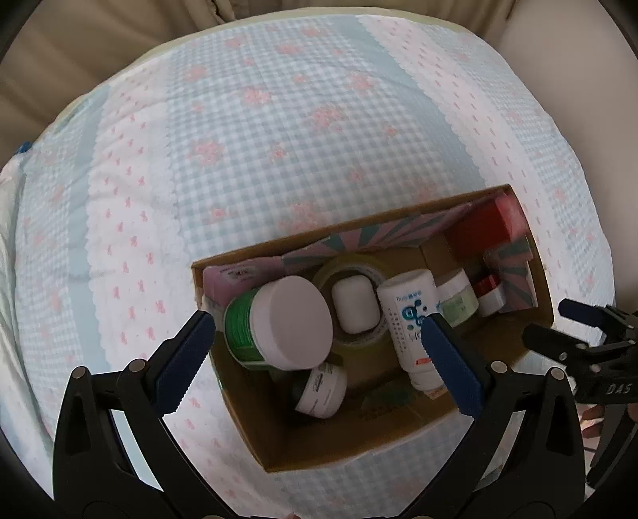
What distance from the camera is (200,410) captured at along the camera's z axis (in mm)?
211

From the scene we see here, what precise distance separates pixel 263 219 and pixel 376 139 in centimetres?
18.7

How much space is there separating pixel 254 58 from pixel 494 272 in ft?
1.67

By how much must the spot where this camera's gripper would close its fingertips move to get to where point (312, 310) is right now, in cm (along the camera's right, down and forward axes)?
(-0.5, 1.3, 4.8)

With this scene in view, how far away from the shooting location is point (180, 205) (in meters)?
0.27

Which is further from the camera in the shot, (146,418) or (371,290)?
(371,290)

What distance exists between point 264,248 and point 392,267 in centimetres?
15.5

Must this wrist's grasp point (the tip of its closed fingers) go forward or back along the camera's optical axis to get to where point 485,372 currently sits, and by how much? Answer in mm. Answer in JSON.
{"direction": "back", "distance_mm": 69}

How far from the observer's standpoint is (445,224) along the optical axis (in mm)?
236

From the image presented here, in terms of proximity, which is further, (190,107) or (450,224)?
(190,107)

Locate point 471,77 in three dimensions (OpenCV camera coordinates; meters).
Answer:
(0.342, -0.375, 0.375)

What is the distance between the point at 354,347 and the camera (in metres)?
0.21

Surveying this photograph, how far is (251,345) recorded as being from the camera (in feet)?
0.50

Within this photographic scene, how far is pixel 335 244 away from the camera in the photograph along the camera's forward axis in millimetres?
199

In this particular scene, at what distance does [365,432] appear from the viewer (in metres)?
0.15

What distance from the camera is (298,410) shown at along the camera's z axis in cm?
18.3

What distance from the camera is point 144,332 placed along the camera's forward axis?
22.7cm

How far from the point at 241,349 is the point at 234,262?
64 mm

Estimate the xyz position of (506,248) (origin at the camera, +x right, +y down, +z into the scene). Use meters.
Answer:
(0.218, 0.004, 0.227)

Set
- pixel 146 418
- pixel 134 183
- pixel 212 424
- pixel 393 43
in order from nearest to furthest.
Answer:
pixel 146 418 → pixel 212 424 → pixel 134 183 → pixel 393 43

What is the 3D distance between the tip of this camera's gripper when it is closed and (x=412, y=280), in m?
0.09

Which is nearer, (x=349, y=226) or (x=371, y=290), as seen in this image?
(x=349, y=226)

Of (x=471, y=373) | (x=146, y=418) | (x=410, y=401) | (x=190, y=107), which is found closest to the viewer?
(x=146, y=418)

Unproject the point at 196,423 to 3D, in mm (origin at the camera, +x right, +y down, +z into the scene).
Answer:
(-145, 211, 205)

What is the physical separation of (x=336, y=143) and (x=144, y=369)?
12.18 inches

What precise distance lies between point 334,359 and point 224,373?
0.12m

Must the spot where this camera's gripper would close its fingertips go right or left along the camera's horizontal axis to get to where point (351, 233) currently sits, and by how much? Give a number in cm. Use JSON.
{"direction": "right", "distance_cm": 2.4}
